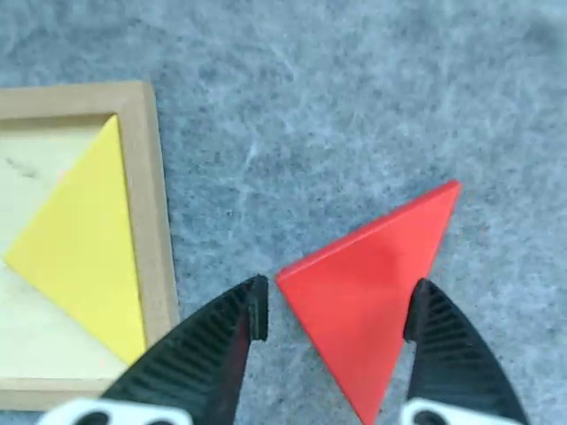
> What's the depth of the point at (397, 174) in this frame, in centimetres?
approx. 13.2 centimetres
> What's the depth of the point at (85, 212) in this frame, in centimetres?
approx. 13.5 centimetres
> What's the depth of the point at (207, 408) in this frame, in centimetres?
approx. 7.6 centimetres
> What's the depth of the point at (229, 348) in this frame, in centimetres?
approx. 9.2 centimetres
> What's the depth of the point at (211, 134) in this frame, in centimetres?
approx. 13.5 centimetres
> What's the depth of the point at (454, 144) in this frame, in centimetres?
approx. 12.9 centimetres
